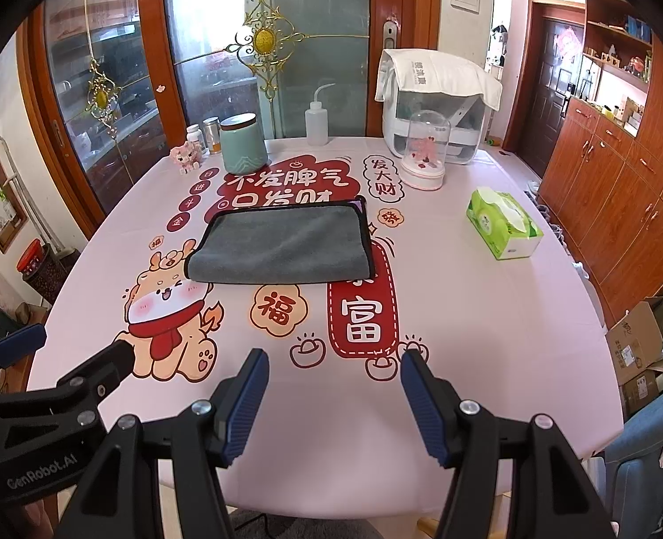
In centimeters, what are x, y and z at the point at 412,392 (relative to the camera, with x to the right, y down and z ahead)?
(3.5, 5.2, 10.4)

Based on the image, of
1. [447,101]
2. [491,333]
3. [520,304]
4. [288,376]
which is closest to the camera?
[288,376]

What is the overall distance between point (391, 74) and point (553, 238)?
0.525 m

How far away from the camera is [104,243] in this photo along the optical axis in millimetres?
493

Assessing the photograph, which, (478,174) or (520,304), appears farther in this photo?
(478,174)

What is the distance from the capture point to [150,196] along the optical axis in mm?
607

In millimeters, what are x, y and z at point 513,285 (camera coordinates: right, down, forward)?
(310, 23, 387)

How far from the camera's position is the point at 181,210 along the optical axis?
545mm

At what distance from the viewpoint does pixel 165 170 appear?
705mm

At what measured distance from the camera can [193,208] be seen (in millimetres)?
546

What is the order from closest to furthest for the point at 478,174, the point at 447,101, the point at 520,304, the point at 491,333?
the point at 491,333 < the point at 520,304 < the point at 447,101 < the point at 478,174

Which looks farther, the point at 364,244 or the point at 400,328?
the point at 364,244

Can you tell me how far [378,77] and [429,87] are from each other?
20.6cm

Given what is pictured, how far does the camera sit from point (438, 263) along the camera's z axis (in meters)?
0.421

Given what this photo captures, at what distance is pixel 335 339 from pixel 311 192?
337mm

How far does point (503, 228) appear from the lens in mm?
394

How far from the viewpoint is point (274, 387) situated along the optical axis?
0.972 feet

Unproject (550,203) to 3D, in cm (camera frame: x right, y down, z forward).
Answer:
(181.7, -57.9, 166.8)

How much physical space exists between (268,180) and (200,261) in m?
0.288

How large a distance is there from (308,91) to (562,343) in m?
0.899

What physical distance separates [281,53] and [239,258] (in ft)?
2.112

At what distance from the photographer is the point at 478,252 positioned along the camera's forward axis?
1.431ft

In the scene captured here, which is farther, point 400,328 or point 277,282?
point 277,282
